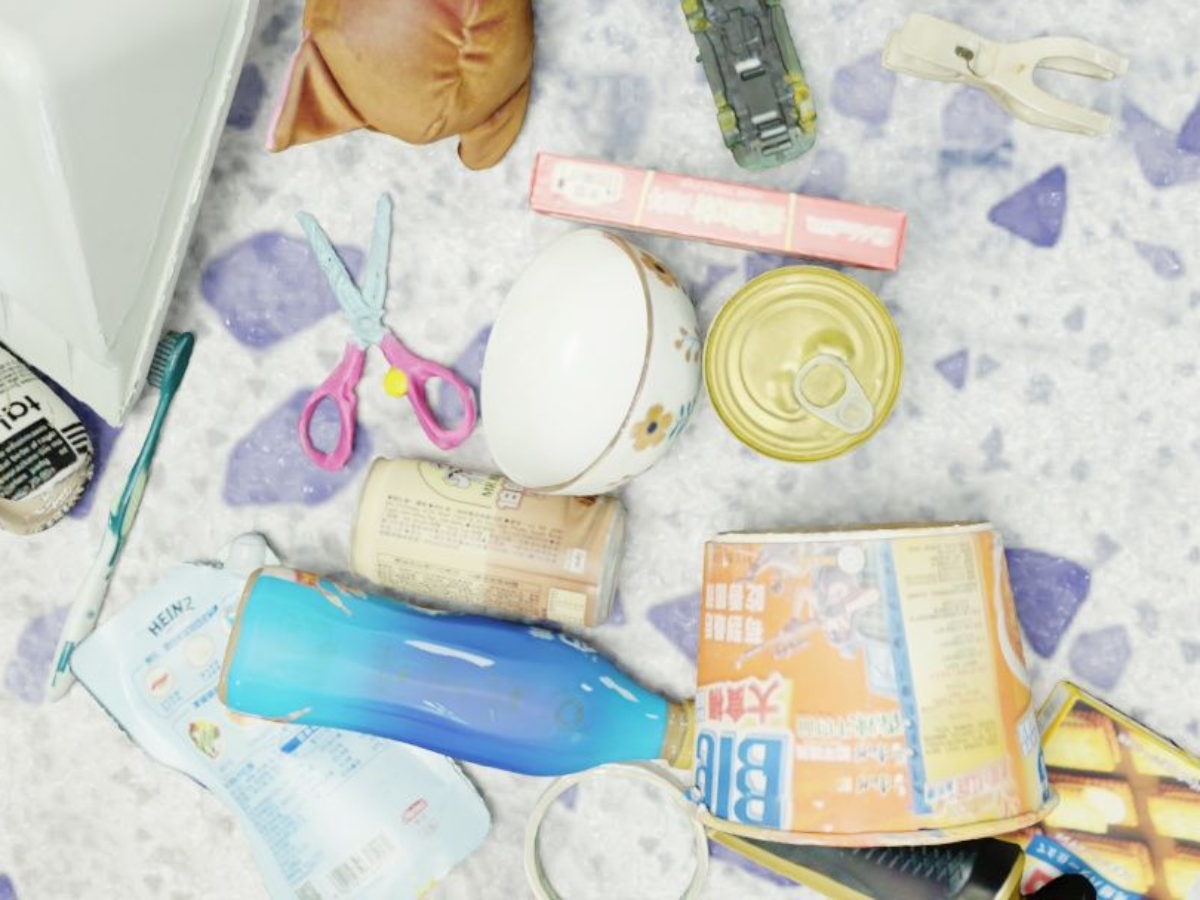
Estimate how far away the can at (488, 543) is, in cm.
60.6
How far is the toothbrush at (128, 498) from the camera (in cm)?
64.5
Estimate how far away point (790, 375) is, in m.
0.526
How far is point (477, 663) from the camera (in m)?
0.567
